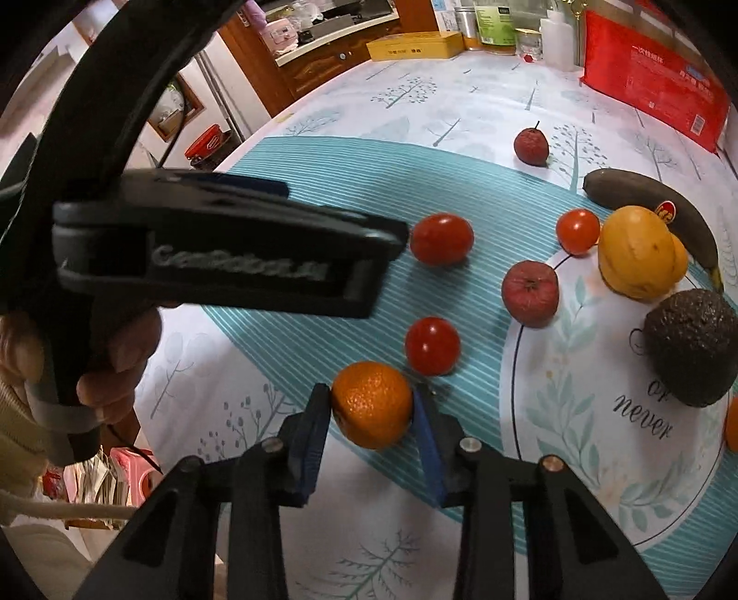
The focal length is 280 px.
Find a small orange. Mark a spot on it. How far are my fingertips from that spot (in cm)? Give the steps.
Where the fingertips would meet: at (372, 395), depth ≈ 12.9 cm
Small orange: at (372, 396), depth ≈ 10.5 cm
Ahead = object depth - fingertip depth = 10.5 - 12.9 = -2.4 cm
Right of the fingertips ≈ 0.0 cm
Down from the fingertips ≈ -0.6 cm
Total distance = √(ahead² + right² + down²) = √((-2.4)² + 0.0² + (-0.6)²) = 2.5 cm
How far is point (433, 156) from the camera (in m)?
0.208
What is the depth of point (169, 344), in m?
0.210
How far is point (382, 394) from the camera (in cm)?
10.6
